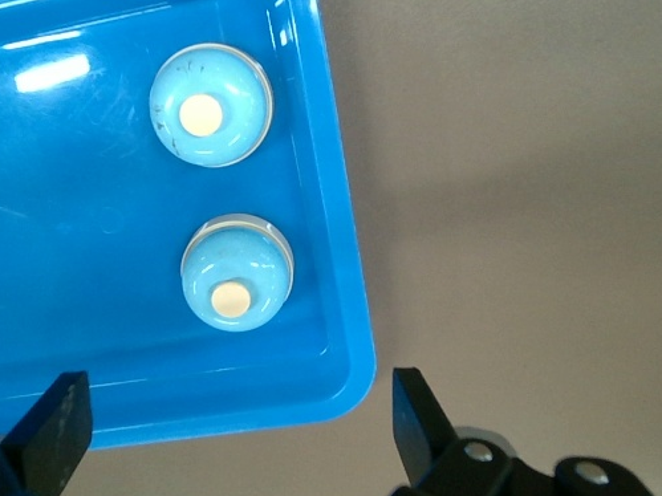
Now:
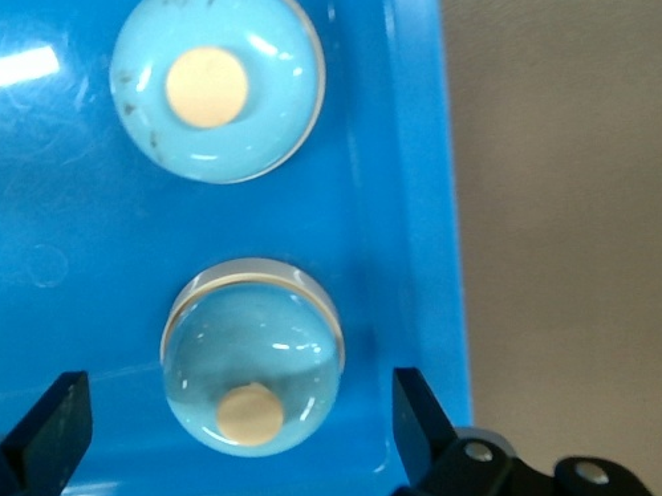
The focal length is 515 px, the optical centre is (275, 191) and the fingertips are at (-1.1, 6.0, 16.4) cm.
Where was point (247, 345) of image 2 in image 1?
[230, 261]
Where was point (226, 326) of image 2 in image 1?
[218, 250]
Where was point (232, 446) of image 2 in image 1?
[221, 318]
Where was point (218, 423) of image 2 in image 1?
[213, 305]
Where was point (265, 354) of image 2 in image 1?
[241, 265]
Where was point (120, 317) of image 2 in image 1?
[155, 251]
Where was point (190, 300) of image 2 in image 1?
[198, 237]
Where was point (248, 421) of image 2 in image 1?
[230, 303]
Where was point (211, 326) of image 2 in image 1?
[209, 251]
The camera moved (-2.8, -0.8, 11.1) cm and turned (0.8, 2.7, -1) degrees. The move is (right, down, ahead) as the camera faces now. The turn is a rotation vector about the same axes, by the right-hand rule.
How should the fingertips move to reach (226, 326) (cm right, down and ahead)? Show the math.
In image 1: (218, 250)
Lens distortion: small
With the camera's turn undone = (218, 250) rotated by (-0.8, -2.7, 1) degrees = (192, 256)
Disparity in y = 256 − 326 = -70 px
Pixels from centre = 256 − 191 = 65 px
Depth = (focal length × move down − pixels from centre × move ahead) / disparity = (515 × (-0.8) − 65 × 11.1) / (-70) = (-412 − 721.5) / (-70) = -1133.5 / (-70) = 16.2 cm
Right of the camera = (x − centre x) × depth / focal length = (226 − 275) × 16.2 / 515 = -1.5 cm
Down from the camera = (y − centre y) × depth / focal length = (326 − 191) × 16.2 / 515 = 4.2 cm
Offset = (right, down, depth) − fingertips = (-1.5, 4.2, 16.2) − (-1.1, 6.0, 16.4) = (-0.4, -1.8, -0.2) cm
Is that point where the fingertips would close? maybe
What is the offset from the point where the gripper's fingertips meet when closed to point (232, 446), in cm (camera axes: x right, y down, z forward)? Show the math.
In image 1: (221, 318)
Lens distortion: small
With the camera's turn undone = (221, 318) rotated by (-0.8, -2.7, 1) degrees = (194, 325)
Disparity in y = 325 − 446 = -121 px
Pixels from centre = 325 − 191 = 134 px
Depth = (focal length × move down − pixels from centre × move ahead) / disparity = (515 × (-0.8) − 134 × 11.1) / (-121) = (-412 − 1487.4) / (-121) = -1899.4 / (-121) = 15.7 cm
Right of the camera = (x − centre x) × depth / focal length = (232 − 275) × 15.7 / 515 = -1.3 cm
Down from the camera = (y − centre y) × depth / focal length = (446 − 191) × 15.7 / 515 = 7.8 cm
Offset = (right, down, depth) − fingertips = (-1.3, 7.8, 15.7) − (-1.1, 6.0, 16.4) = (-0.2, 1.8, -0.7) cm
Is that point where the fingertips would close? maybe
